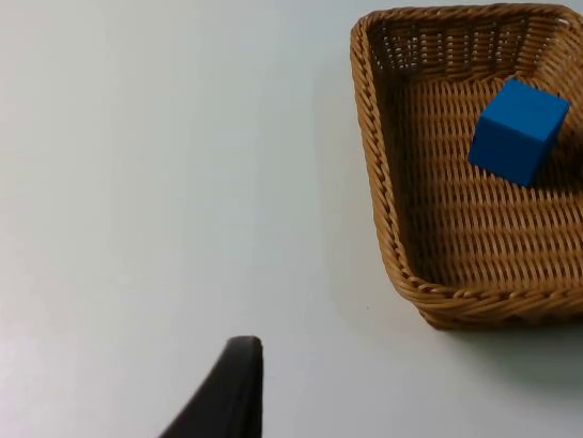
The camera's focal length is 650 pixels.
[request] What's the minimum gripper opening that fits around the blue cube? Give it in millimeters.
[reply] 54
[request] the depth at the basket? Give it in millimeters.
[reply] 439
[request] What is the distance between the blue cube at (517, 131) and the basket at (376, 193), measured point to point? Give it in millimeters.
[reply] 119
